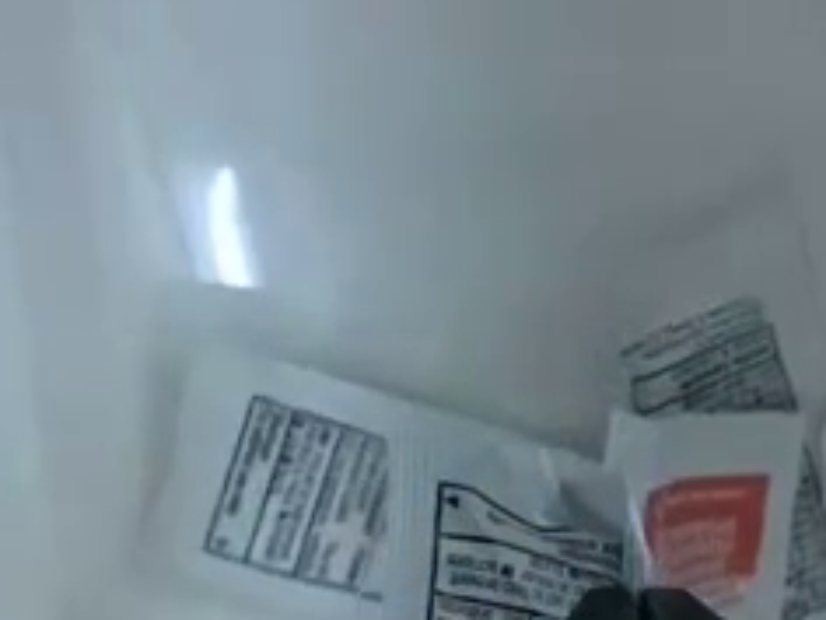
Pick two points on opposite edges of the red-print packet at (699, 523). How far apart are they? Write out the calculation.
Physical size ≈ 2.3 cm
Opposite edges: (630, 522), (787, 525)
Size in the image = √((787 − 630)² + (525 − 522)²) = 157 px
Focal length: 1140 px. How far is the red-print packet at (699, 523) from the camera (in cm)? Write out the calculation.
Depth = focal length × physical size / size in the image = 1140 × 2.3 / 157 = 16.7 cm
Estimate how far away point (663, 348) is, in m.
0.16
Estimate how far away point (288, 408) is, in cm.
15.4
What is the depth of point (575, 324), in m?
0.16
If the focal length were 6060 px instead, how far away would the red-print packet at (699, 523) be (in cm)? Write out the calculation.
Depth = focal length × physical size / size in the image = 6060 × 2.3 / 157 = 88.8 cm
